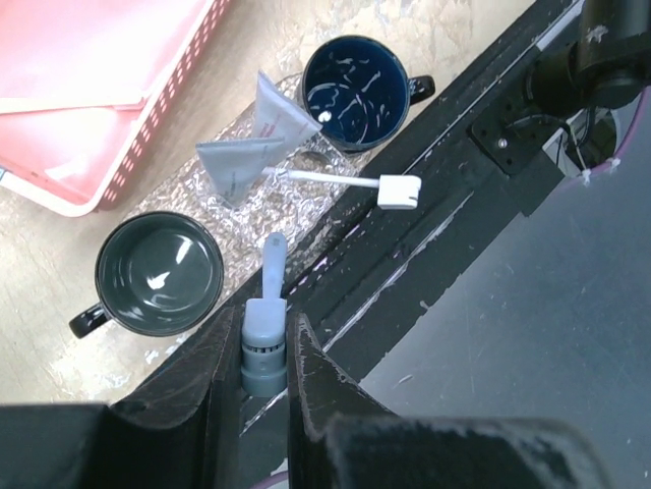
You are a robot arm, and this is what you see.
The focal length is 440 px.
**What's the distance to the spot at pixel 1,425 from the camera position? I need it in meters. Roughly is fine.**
0.03 m

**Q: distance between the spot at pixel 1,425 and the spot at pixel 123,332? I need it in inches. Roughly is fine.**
15 in

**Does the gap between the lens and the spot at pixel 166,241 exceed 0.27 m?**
yes

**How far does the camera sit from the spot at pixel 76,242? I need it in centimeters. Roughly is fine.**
37 cm

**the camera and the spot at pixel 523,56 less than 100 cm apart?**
yes

